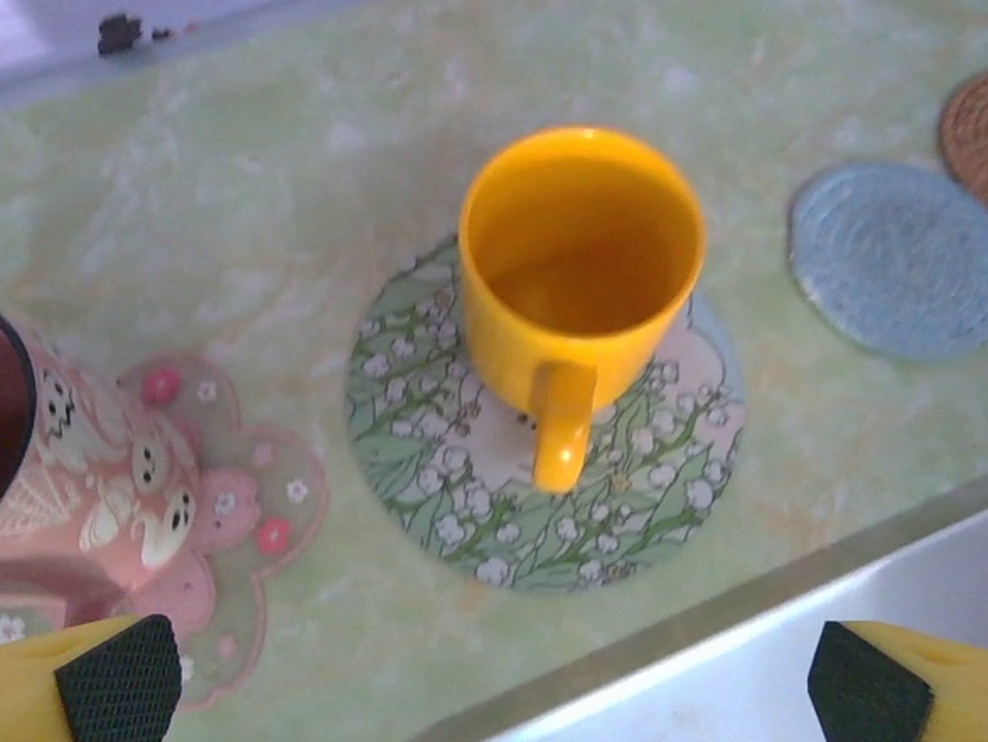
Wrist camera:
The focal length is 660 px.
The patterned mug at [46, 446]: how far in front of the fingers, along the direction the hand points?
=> about 3.2 in
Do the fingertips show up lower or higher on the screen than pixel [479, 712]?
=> higher
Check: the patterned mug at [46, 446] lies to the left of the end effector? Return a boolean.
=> true
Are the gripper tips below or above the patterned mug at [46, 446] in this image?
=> below
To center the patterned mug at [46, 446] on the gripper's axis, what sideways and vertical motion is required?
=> left 4.9 in, then down 1.0 in
